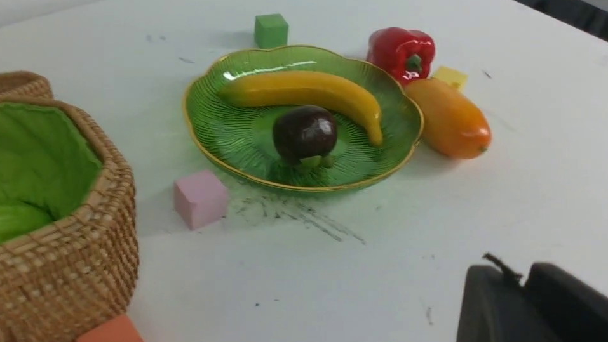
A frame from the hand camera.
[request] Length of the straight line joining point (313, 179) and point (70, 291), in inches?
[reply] Around 10.1 inches, point to point.
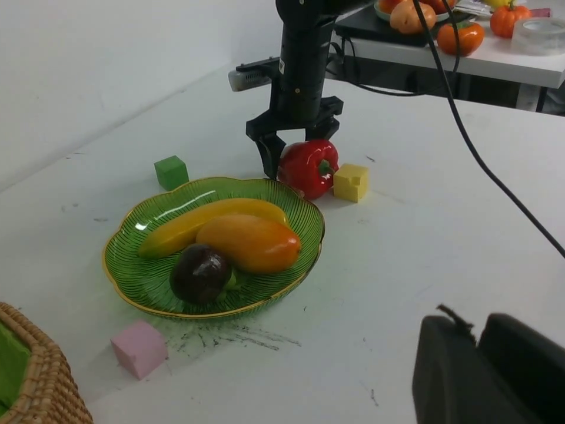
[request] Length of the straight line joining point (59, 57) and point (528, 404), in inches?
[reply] Around 32.1 inches, point to point.
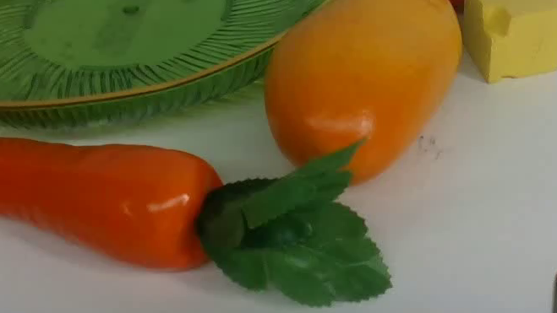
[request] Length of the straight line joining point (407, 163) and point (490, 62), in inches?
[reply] Around 2.5 inches, point to point.
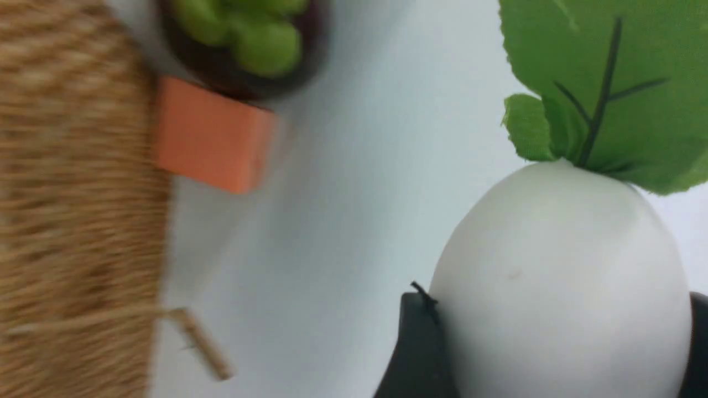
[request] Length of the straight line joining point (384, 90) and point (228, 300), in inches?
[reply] Around 4.8 inches, point to point.
